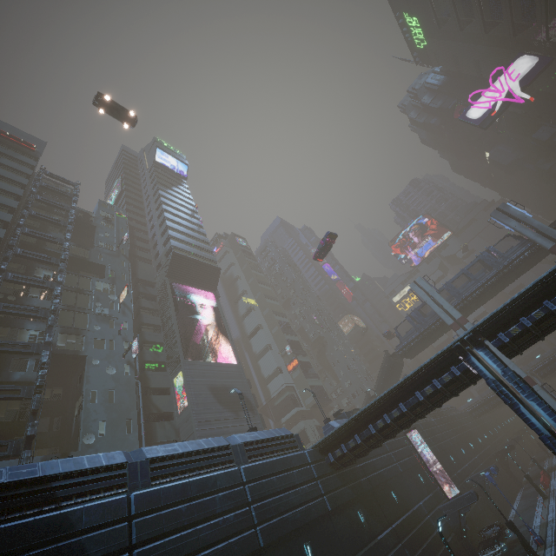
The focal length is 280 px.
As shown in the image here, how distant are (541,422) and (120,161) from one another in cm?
9094

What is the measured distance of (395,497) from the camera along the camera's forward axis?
22.8 metres

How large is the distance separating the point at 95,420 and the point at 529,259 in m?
51.4

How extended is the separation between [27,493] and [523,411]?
22.1 metres

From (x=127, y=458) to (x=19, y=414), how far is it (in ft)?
55.0

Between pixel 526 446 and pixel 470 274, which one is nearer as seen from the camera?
pixel 470 274

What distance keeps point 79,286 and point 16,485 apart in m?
28.0

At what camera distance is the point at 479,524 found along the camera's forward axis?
28.3 m

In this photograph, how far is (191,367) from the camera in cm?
3338

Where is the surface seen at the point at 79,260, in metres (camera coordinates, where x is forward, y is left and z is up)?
(36.62, 26.15, 2.35)

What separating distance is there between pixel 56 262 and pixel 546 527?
5535 cm

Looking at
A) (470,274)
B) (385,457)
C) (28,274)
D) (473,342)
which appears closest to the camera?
(473,342)

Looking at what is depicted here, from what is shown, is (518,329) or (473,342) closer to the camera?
(518,329)

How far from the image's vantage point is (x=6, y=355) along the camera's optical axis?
2352 centimetres

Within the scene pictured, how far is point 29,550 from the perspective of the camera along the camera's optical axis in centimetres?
920

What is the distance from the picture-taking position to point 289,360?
202 feet

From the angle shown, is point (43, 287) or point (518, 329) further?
point (43, 287)

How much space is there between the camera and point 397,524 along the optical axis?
20547mm

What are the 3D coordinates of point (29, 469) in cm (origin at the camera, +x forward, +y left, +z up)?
(1100, 985, -758)

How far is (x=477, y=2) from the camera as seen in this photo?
5034 cm

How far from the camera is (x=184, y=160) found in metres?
75.4

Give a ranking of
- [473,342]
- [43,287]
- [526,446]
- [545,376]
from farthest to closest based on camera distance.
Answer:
1. [526,446]
2. [545,376]
3. [43,287]
4. [473,342]

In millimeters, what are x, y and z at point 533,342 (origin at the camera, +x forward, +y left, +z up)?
(15664, -14416, -3647)
